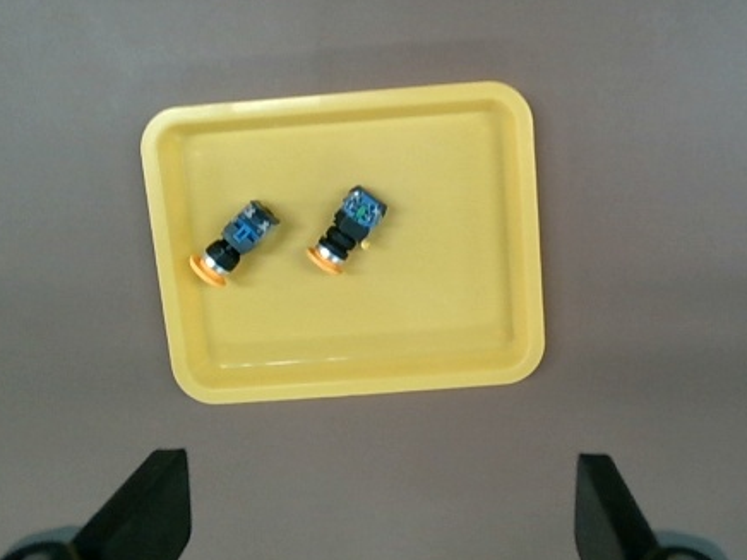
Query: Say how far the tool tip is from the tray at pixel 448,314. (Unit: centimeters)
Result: approx. 44.8 cm
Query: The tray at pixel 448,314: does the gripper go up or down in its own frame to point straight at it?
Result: down
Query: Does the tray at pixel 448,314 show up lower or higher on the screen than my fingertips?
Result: higher
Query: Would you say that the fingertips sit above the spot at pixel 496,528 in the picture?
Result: yes
